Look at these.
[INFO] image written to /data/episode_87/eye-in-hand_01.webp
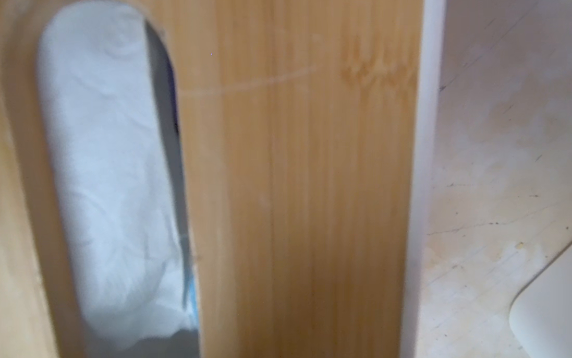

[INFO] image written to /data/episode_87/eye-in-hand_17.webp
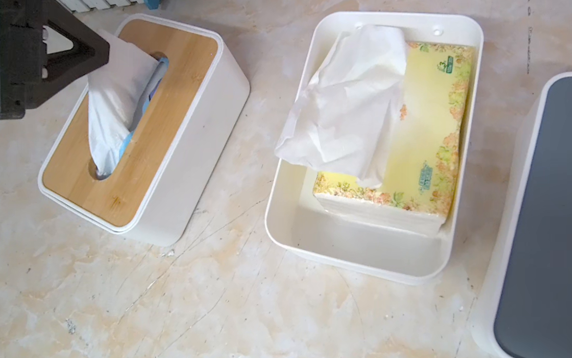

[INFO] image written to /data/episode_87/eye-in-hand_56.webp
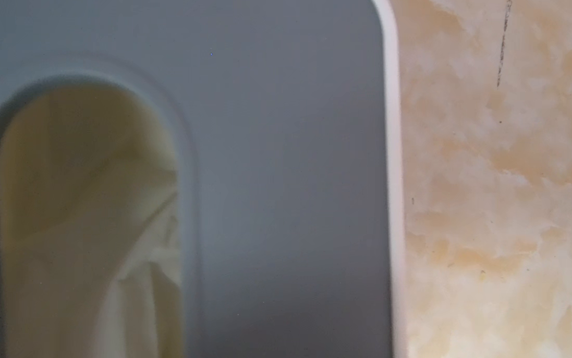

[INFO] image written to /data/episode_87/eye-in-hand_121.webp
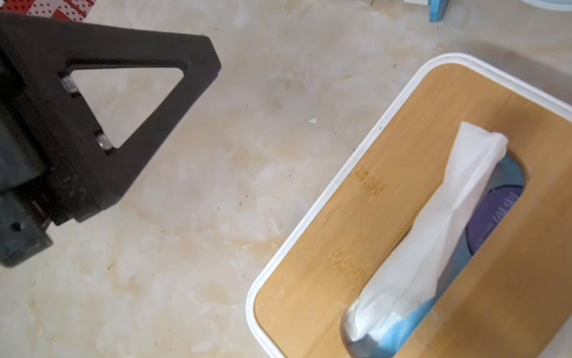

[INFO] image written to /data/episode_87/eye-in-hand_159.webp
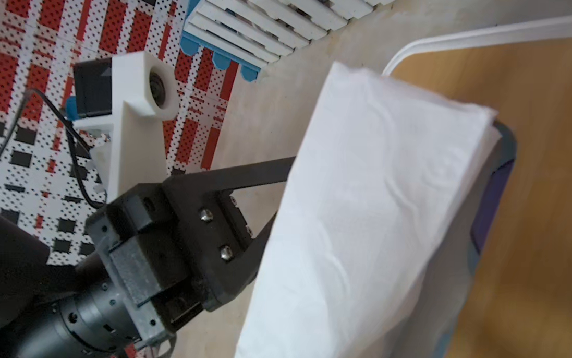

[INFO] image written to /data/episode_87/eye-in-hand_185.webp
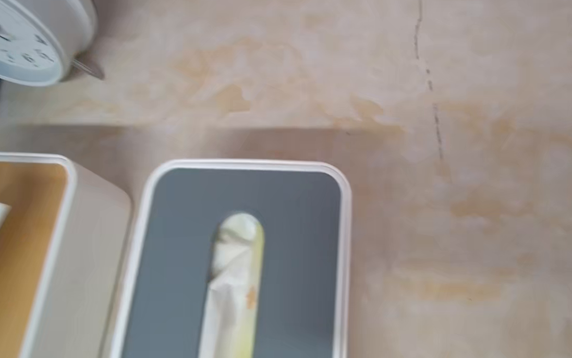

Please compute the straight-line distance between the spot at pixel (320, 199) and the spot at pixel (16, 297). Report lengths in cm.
19.1
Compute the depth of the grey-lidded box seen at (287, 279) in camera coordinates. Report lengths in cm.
18.3
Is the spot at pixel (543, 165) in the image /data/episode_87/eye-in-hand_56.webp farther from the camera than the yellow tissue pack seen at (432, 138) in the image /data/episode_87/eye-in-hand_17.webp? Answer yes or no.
No
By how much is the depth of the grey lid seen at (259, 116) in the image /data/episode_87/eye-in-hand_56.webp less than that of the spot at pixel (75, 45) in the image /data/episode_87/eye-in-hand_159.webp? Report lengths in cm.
44.1
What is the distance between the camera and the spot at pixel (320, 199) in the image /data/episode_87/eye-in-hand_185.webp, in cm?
19.5
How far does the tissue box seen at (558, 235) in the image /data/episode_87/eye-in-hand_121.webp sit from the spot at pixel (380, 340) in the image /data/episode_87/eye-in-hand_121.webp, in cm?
9.3
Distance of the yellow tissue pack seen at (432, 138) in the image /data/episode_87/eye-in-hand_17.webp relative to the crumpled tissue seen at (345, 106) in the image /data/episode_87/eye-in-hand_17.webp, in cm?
6.4
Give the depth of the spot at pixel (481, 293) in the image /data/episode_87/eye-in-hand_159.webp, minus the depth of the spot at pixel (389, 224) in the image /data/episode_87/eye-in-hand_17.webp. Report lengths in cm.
-15.6
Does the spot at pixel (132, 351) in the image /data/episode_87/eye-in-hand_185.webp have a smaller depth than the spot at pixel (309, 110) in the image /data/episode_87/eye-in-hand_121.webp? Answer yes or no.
Yes
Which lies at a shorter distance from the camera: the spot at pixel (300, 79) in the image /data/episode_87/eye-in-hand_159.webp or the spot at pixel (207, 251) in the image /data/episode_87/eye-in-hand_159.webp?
spot at pixel (207, 251) in the image /data/episode_87/eye-in-hand_159.webp
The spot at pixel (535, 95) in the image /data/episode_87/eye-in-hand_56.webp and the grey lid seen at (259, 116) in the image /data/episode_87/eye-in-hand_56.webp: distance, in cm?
18.3
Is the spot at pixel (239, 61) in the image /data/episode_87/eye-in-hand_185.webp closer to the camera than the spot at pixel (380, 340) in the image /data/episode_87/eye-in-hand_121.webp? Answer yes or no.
No
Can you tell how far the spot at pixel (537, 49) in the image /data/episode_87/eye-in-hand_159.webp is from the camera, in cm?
11.2
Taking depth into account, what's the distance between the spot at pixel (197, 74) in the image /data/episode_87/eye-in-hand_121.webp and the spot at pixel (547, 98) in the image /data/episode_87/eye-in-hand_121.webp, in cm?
17.2
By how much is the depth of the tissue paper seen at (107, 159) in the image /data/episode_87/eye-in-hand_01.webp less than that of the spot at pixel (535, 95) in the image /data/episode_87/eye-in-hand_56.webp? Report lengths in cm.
10.1
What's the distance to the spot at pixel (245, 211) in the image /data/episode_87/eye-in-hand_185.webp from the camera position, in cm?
20.2
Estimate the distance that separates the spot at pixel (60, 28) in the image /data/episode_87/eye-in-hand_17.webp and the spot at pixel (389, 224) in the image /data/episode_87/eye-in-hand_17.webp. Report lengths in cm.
25.5
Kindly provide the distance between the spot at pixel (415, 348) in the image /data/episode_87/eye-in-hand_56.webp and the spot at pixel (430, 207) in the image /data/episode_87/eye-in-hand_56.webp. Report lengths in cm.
6.8
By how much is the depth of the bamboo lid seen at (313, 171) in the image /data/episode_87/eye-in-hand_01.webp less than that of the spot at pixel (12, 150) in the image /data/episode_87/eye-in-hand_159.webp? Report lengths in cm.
43.5
